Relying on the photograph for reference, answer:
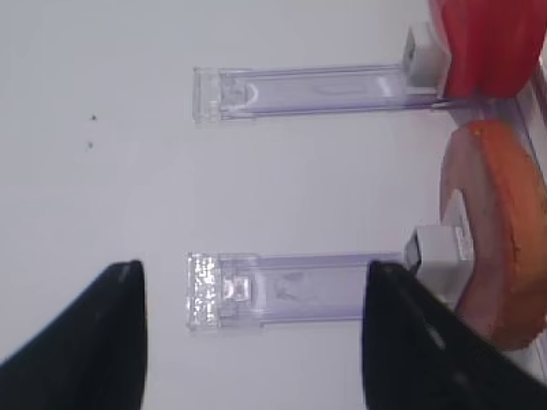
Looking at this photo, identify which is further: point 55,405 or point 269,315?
point 269,315

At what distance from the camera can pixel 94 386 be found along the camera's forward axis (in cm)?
9.0

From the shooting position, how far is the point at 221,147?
384mm

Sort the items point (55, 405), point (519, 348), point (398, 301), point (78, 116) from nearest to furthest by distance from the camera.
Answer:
point (55, 405), point (398, 301), point (519, 348), point (78, 116)

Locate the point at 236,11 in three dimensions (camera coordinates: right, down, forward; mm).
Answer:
(-25, -130, 438)

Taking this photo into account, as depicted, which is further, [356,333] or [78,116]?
[78,116]

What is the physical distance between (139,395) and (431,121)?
30.3 cm

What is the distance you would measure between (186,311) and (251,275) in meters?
0.037

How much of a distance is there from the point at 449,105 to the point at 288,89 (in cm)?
9.5

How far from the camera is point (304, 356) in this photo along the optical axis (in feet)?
1.061

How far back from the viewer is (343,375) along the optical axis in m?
0.319

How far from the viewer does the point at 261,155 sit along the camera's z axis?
1.248 ft

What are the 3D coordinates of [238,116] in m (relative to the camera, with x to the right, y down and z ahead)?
(-0.021, -0.053, 0.394)

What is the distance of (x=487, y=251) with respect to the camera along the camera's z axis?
0.885 feet

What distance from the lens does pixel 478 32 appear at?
33.0 cm

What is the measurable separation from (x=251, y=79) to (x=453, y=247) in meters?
0.173

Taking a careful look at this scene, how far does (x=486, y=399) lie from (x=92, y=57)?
390 millimetres

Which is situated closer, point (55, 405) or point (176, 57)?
point (55, 405)

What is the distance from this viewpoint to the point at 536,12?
32.2cm

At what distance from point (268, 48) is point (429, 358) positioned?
35.5 centimetres

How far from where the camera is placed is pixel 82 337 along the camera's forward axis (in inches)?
3.55

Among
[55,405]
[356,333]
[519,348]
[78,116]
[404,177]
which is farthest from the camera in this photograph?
[78,116]

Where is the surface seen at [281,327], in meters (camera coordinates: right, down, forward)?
(0.004, 0.058, 0.330)
